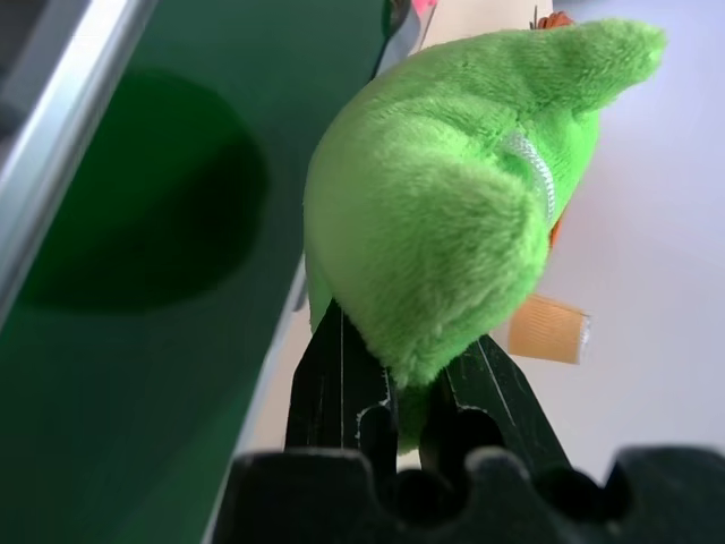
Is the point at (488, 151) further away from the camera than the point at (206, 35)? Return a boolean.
false
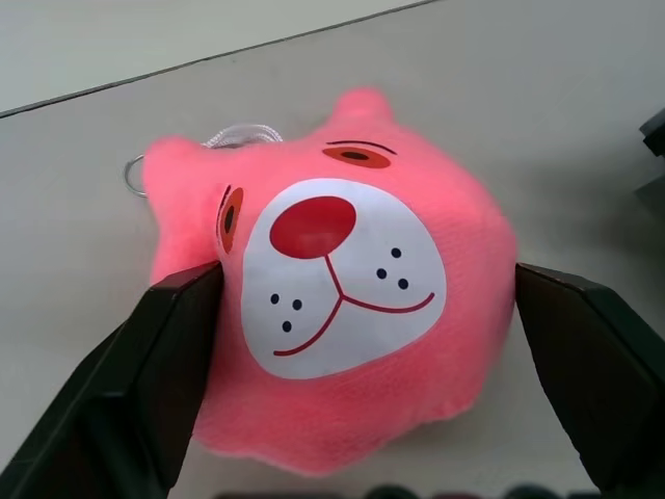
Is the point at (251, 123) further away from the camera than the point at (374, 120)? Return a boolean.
true
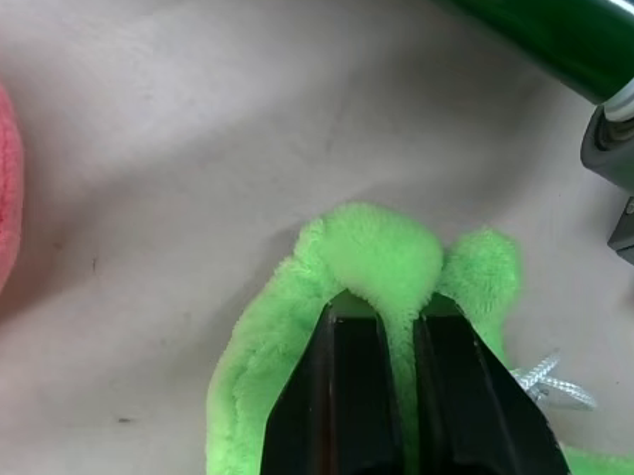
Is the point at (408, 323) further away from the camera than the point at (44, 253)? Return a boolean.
false
